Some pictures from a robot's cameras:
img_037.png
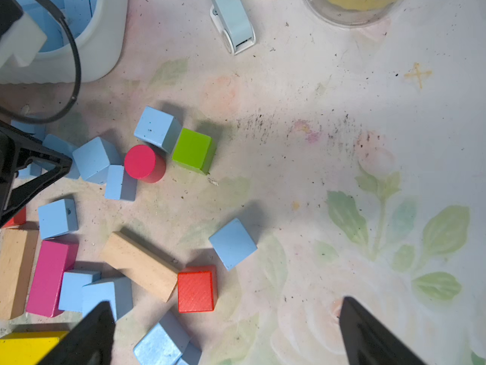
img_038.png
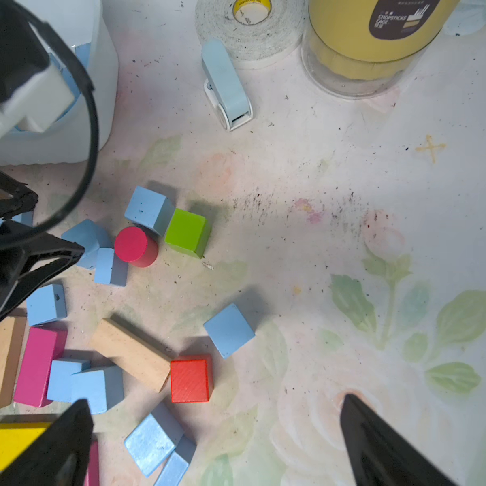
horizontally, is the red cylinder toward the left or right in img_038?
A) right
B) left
B)
